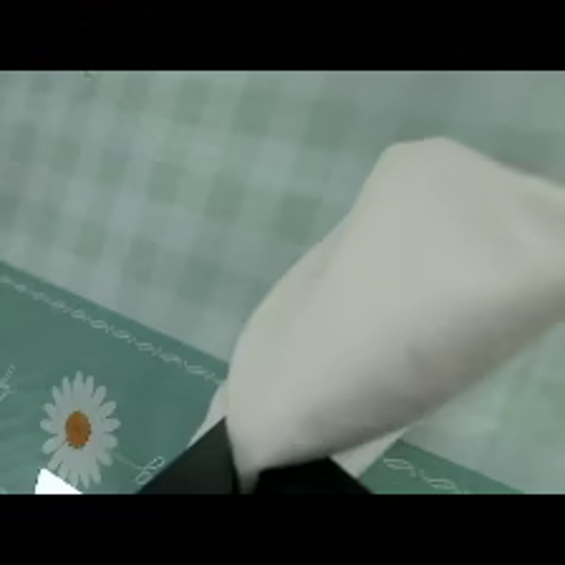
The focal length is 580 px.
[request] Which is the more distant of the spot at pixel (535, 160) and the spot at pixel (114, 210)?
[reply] The spot at pixel (114, 210)
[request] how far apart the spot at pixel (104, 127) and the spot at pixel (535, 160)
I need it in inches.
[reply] 16.8 inches
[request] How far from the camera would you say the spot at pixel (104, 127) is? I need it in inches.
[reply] 24.5 inches
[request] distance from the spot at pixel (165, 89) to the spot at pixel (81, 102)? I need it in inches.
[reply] 4.6 inches
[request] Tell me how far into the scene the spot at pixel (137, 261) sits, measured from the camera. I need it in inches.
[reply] 22.9 inches
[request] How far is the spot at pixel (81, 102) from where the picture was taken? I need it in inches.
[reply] 25.1 inches
